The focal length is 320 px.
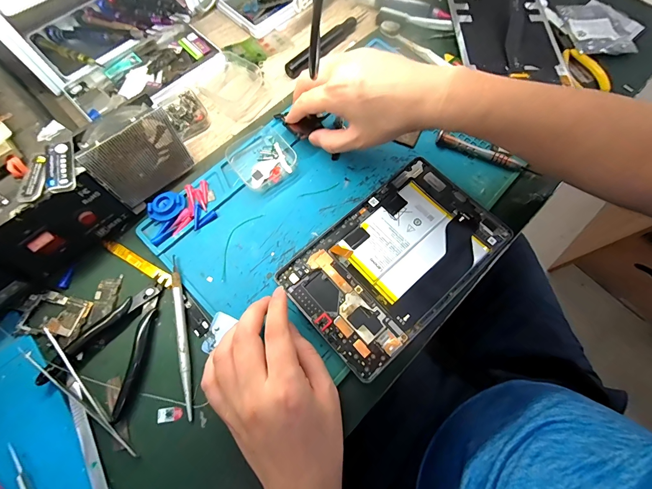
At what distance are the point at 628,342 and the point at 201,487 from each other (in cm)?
130.1

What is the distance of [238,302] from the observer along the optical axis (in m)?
0.30

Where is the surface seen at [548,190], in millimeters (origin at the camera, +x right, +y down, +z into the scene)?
(236, -57, 337)

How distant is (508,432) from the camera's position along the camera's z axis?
334mm

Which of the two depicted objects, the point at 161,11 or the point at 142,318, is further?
the point at 161,11

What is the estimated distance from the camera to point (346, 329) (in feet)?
0.93

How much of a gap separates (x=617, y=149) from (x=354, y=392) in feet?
0.91

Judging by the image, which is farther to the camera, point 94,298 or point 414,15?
point 414,15

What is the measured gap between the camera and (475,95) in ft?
0.84

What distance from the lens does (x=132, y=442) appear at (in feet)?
0.84

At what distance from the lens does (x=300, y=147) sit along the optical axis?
1.151ft

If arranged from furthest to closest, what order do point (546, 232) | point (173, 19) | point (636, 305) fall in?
point (546, 232) → point (636, 305) → point (173, 19)

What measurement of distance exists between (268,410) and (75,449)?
0.18m

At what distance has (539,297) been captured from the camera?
1.779 ft

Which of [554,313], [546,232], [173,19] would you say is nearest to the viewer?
[173,19]

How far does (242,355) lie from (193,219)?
0.16m

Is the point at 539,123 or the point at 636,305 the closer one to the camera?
the point at 539,123

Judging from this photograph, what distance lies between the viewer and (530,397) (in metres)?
0.36

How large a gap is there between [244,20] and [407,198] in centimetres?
32.7

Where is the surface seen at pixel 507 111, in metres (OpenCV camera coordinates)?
(0.144, -0.105, 0.252)

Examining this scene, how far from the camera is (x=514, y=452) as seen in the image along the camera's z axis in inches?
12.15

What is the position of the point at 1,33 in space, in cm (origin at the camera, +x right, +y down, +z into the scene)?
(-32.0, -20.8, 31.5)

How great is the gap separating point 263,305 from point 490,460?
27.8 cm
